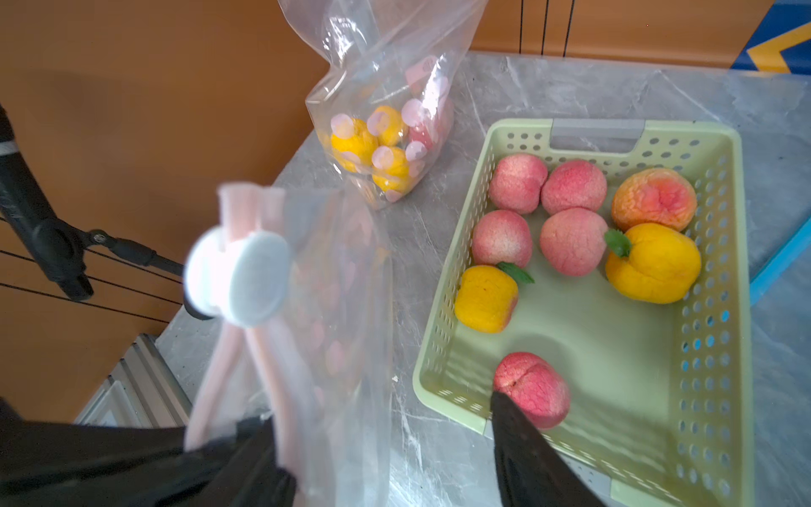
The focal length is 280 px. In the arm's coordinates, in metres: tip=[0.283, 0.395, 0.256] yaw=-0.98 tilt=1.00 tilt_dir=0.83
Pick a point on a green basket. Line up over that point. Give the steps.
Green basket: at (711, 272)
Spot straight below the gripper: (464, 411)
Error right in the picture ≈ 0.204 m
Error up in the picture ≈ 0.094 m
Picture right, in the arm's axes = (cos(yaw), sin(yaw)) = (cos(-0.98), sin(-0.98)) = (0.557, -0.830)
Picture up, in the arm's axes = (-sin(yaw), cos(yaw)) = (0.830, 0.557)
Move = error right × picture right + error up × picture up = 0.204 × (0.557, -0.830) + 0.094 × (0.830, 0.557) = (0.192, -0.117) m
New position = tip + move = (0.283, 0.395) + (0.192, -0.117) = (0.475, 0.278) m
Distance to move = √(0.192² + (-0.117)²) = 0.225 m
Lined up before the move (within 0.02 m)? 0.225 ≥ 0.02, so no
